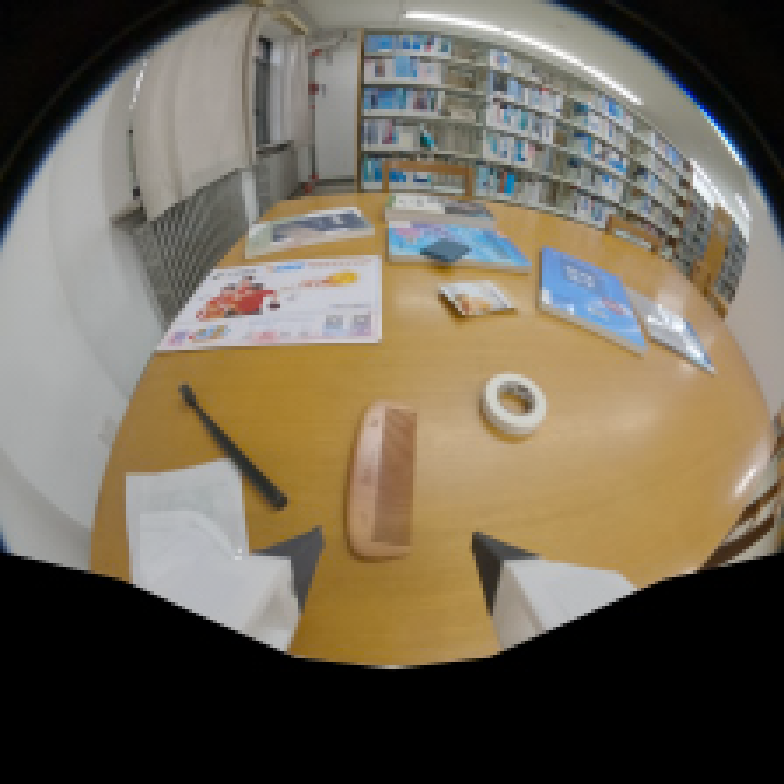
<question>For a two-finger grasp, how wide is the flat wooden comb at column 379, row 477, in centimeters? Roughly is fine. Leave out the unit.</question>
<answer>5</answer>
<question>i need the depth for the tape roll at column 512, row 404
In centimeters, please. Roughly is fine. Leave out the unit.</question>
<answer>29</answer>
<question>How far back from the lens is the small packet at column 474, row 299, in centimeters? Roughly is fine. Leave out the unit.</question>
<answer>39</answer>
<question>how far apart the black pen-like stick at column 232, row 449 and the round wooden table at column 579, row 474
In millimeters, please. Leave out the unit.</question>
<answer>316</answer>
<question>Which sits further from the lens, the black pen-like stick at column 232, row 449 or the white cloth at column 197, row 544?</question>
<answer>black pen-like stick</answer>
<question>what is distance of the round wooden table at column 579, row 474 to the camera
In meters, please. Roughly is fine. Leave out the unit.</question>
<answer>0.24</answer>
